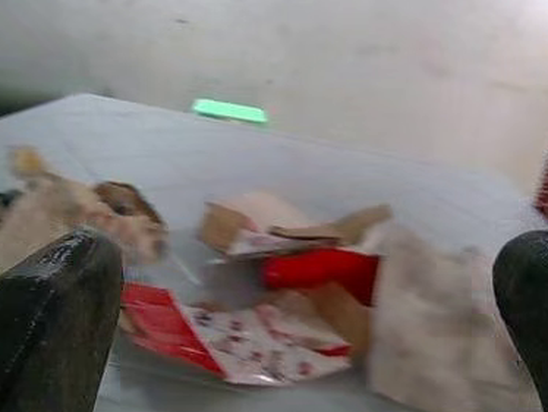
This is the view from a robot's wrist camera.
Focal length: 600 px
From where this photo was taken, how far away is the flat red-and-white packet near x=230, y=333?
0.407 meters.
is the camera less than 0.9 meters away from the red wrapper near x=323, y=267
Yes.
